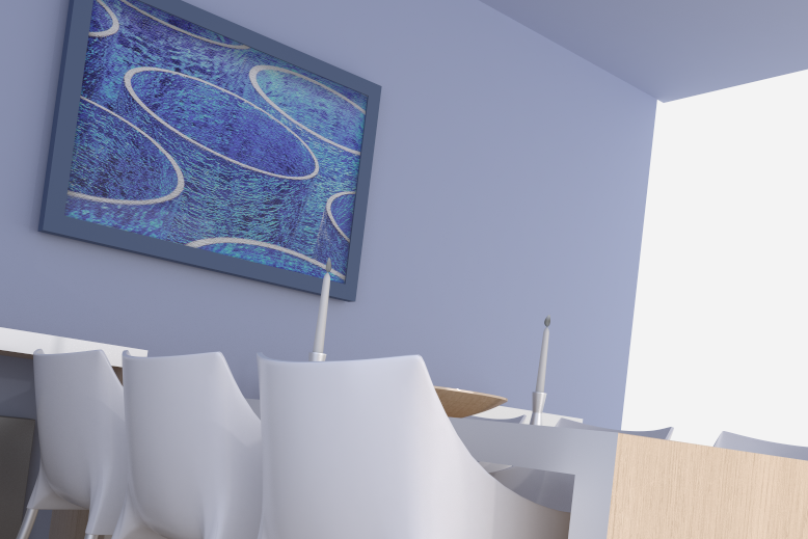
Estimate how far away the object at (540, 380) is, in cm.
261.8
